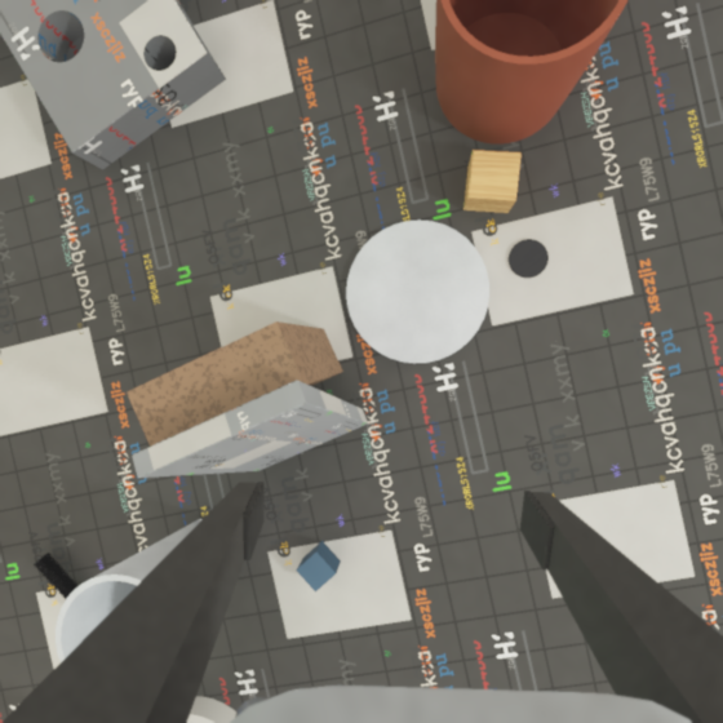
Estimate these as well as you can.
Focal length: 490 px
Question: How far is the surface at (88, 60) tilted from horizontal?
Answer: 0 deg.

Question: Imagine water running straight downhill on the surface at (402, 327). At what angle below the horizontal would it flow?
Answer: 0 deg.

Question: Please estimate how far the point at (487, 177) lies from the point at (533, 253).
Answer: 6 cm.

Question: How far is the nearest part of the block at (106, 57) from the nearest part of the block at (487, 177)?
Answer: 17 cm.

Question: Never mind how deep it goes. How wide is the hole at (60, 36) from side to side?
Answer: 3 cm.

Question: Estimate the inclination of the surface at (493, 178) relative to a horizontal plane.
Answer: 0 deg.

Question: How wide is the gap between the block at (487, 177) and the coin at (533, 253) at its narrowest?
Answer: 2 cm.

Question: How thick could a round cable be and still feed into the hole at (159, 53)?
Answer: 2 cm.

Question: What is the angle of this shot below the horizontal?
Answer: 83 deg.

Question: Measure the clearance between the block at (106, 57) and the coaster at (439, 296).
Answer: 15 cm.

